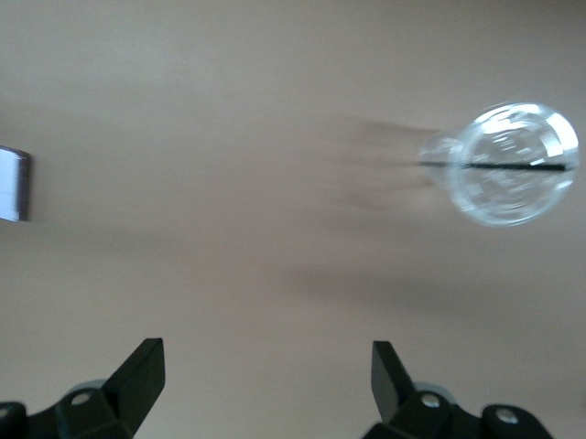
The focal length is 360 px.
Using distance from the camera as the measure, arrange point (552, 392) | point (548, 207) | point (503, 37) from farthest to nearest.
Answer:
1. point (552, 392)
2. point (503, 37)
3. point (548, 207)

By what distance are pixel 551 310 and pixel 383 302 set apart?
0.222m

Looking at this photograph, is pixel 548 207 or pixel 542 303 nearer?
pixel 548 207

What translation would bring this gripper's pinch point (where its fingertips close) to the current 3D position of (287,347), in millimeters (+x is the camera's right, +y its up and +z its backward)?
(1, -112, -314)

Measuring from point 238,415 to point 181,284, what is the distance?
213 mm

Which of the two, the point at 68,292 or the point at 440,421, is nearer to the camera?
the point at 440,421

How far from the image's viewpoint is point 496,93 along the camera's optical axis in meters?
0.399

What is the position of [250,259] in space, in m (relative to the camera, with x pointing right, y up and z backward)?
(-0.057, -0.049, -0.450)

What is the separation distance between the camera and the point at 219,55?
395 millimetres

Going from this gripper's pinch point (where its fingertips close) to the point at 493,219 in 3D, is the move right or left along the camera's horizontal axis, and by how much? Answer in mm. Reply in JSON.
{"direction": "right", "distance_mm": 175}

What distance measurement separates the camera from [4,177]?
412mm

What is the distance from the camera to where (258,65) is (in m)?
0.397

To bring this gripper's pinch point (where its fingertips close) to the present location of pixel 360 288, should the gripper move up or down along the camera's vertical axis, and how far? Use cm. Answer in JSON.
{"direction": "down", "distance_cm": 2.7}

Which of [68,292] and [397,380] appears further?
[68,292]

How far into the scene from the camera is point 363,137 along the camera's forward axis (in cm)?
41.3

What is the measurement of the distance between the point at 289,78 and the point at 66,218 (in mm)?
325

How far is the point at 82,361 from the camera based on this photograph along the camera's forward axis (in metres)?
0.489

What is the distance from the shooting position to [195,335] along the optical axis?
476mm

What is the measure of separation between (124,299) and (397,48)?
1.495 feet

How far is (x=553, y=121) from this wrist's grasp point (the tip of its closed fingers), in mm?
269

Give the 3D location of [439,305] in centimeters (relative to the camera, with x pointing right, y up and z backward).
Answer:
(18.9, -11.0, -46.0)

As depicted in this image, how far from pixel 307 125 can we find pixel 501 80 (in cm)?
22.4

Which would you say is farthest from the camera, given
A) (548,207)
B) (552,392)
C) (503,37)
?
(552,392)

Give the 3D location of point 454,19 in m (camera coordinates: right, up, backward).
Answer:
(0.174, 0.220, -0.383)

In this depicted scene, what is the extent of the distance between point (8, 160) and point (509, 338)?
663mm

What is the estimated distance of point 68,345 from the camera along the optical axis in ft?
1.586

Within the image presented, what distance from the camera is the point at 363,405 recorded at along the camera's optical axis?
49.8cm
